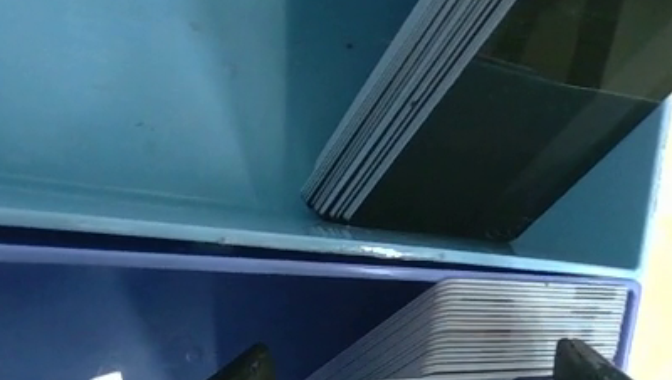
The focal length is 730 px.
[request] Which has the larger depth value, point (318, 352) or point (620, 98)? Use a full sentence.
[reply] In terms of distance to the camera, between point (318, 352) and point (620, 98) the larger belongs to point (318, 352).
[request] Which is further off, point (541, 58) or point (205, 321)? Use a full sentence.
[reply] Of point (541, 58) and point (205, 321), the one sitting further away is point (205, 321).
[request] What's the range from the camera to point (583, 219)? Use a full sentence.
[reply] Point (583, 219) appears at a camera distance of 18.0 centimeters.
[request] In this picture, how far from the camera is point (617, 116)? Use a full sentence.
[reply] The photo places point (617, 116) at a depth of 16.3 centimeters.
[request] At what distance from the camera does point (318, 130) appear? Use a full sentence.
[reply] The depth at point (318, 130) is 20.0 centimeters.
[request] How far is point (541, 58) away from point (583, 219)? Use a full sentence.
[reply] Measured point to point, point (541, 58) and point (583, 219) are 5.4 centimeters apart.
